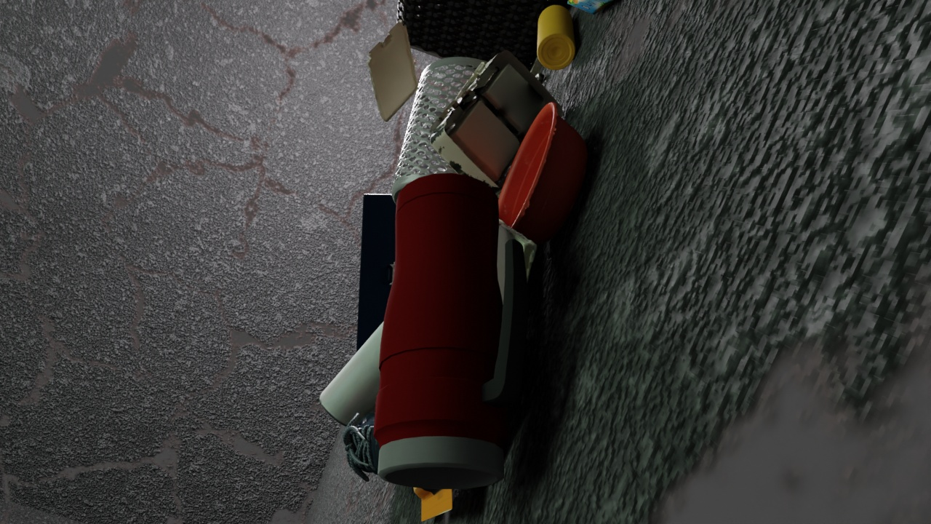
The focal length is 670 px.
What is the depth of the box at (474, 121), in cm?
68.0
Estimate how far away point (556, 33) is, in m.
0.784
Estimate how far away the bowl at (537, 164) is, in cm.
55.8
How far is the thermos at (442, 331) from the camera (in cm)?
44.0
